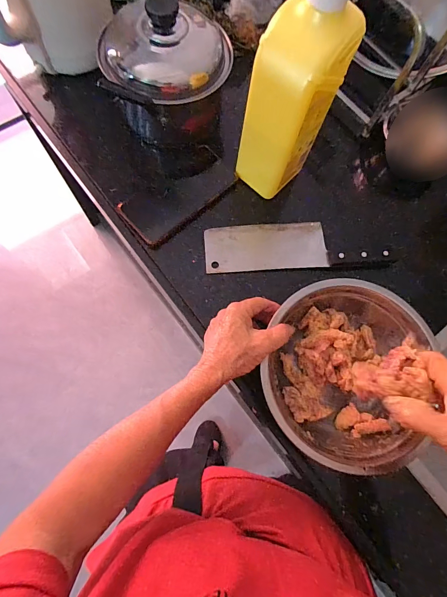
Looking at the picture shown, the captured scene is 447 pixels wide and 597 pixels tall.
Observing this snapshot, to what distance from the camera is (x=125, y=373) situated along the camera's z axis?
1.202 m

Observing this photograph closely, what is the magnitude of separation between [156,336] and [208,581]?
102.9 centimetres

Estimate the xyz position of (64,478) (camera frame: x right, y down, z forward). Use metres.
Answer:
(-0.131, 0.148, 0.268)

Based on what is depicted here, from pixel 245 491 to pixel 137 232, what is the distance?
1.144 feet

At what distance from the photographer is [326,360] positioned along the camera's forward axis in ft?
1.305

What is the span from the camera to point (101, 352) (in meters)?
1.223

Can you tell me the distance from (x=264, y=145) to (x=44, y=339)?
1.148 meters

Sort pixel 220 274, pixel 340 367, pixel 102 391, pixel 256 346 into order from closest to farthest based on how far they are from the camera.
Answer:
1. pixel 256 346
2. pixel 340 367
3. pixel 220 274
4. pixel 102 391

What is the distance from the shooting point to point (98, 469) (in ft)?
0.897

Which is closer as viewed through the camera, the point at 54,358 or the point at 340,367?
the point at 340,367

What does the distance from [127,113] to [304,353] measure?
1.391 ft

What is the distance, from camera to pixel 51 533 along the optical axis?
24.4 cm

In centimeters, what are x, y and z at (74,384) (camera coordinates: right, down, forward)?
(-53.7, 30.9, 117.8)

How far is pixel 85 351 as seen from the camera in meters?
1.220

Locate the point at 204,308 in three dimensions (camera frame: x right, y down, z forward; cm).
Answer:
(-2.5, 1.4, 42.8)

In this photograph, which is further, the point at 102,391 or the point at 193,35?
the point at 102,391

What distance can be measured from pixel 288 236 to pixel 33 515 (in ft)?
1.341

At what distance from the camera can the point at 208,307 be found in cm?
42.8

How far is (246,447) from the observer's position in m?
1.076

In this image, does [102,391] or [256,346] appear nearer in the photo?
[256,346]

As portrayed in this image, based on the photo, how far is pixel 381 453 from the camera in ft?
1.149

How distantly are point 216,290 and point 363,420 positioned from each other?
0.236 meters

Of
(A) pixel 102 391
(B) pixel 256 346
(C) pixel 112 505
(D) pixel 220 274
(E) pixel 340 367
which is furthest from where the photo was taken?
(A) pixel 102 391
